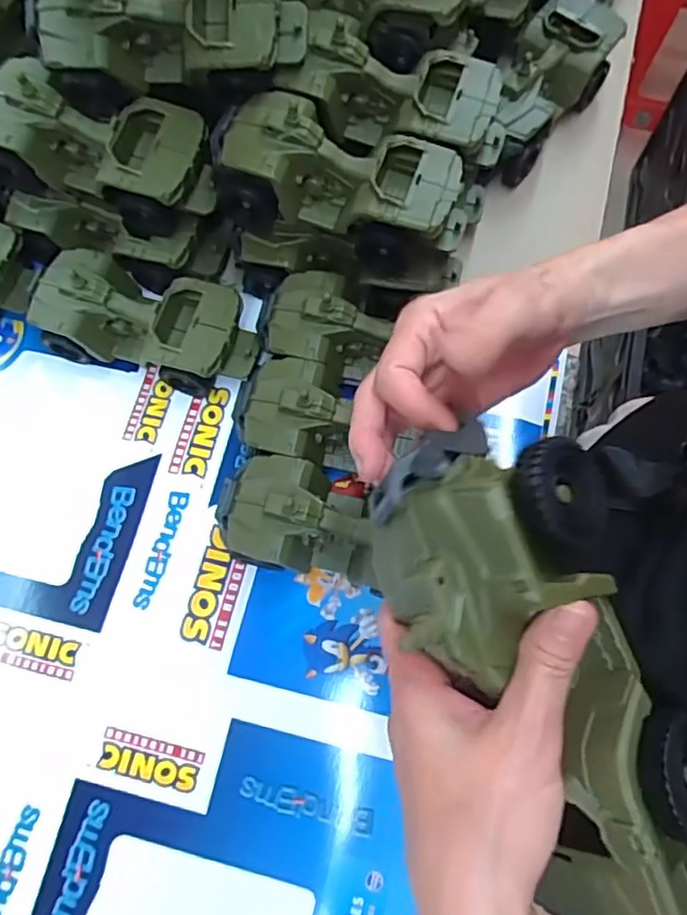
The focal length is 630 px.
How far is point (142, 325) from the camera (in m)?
0.50
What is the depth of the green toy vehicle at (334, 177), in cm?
47.7
